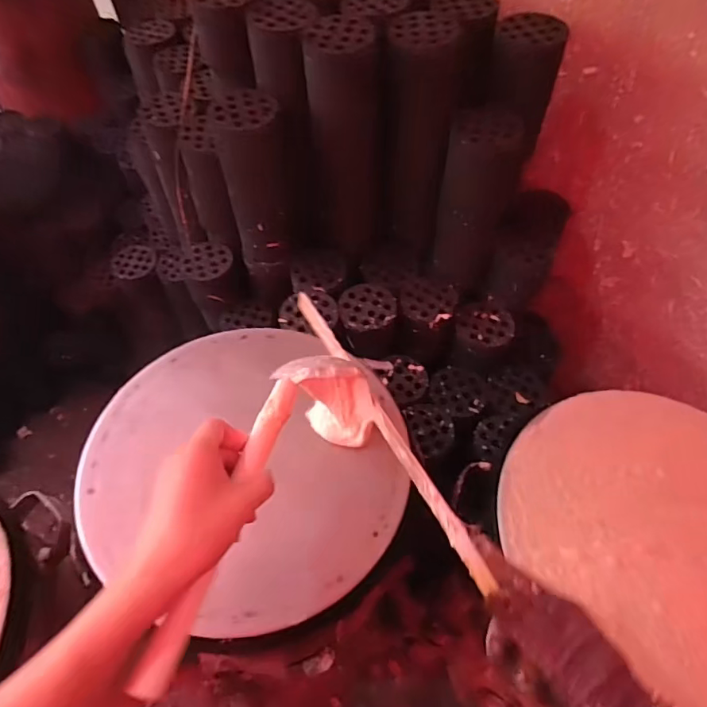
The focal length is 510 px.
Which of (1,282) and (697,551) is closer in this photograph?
(697,551)

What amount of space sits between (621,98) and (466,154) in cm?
35.8

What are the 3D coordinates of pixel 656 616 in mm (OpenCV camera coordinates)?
(307, 267, 513)

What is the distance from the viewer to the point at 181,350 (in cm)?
68.6

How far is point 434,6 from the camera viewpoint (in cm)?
74.4

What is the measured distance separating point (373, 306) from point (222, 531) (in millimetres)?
580

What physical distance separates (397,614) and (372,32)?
3.199 ft

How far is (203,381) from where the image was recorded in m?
0.65

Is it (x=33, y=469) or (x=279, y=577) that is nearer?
(x=279, y=577)

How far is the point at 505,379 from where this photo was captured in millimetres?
898

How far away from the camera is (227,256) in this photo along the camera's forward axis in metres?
0.94

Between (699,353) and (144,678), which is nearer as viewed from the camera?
(144,678)

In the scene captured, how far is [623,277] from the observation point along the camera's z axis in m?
1.03

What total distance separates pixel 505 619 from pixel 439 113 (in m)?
0.64

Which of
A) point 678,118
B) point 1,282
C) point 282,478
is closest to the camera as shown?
point 282,478

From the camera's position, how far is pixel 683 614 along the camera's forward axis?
51.4 centimetres

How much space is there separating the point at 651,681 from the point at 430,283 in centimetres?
63.2

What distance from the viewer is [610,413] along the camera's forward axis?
0.65 metres

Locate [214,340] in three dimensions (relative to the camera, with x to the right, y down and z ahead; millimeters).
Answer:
(-192, -18, 695)

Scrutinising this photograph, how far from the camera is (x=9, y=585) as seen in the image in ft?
1.70

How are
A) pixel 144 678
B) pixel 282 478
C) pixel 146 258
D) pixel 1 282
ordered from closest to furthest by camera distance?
pixel 144 678, pixel 282 478, pixel 146 258, pixel 1 282

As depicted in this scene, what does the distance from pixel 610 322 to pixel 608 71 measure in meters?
0.51

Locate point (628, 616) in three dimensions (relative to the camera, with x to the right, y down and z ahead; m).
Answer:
(0.279, 0.267, 0.513)
